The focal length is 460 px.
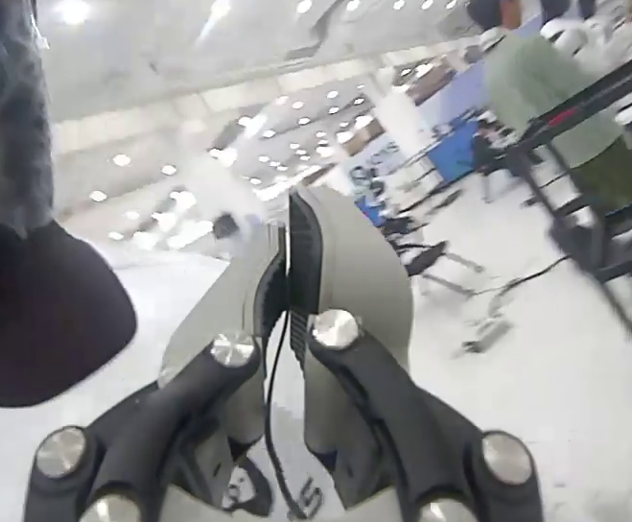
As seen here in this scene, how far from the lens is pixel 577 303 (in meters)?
2.722

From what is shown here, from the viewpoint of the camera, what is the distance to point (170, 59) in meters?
4.898

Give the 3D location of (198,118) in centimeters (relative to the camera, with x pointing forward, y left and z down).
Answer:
(517.8, 130.9, -168.4)

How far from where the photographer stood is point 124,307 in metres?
0.239

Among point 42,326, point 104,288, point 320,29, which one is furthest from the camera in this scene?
point 320,29

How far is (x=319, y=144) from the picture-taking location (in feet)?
19.494

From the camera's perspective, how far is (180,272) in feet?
0.979

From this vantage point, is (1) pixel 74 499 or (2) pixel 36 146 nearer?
(1) pixel 74 499

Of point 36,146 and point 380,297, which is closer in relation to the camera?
point 380,297

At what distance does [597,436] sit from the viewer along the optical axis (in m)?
1.813

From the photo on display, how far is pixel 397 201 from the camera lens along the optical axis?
535.8cm

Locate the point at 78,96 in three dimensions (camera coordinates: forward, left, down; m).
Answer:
(4.443, 2.435, -1.725)

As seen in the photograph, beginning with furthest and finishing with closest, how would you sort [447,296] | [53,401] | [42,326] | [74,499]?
[447,296] → [42,326] → [53,401] → [74,499]

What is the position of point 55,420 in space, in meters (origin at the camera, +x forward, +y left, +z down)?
(0.186, 0.107, 0.067)

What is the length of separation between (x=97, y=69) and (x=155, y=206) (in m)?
1.603

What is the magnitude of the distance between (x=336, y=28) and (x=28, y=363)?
625.4 cm

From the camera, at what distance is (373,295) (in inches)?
3.97

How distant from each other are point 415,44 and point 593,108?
5.857 metres

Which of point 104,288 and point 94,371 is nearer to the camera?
point 94,371

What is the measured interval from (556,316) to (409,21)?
15.505 feet

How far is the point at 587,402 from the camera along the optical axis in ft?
6.588

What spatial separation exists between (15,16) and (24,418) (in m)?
0.189

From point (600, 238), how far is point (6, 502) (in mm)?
1402
